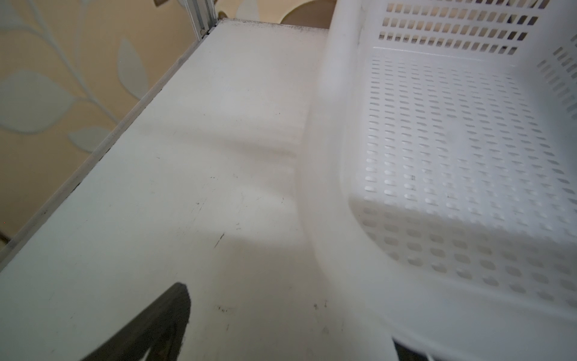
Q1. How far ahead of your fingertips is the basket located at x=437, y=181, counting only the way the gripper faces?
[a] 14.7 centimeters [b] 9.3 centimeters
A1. b

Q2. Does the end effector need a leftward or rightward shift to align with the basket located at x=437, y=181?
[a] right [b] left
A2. a

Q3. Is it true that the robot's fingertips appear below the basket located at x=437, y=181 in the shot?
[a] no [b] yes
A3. b

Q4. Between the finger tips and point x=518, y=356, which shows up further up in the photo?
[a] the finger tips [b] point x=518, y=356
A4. a

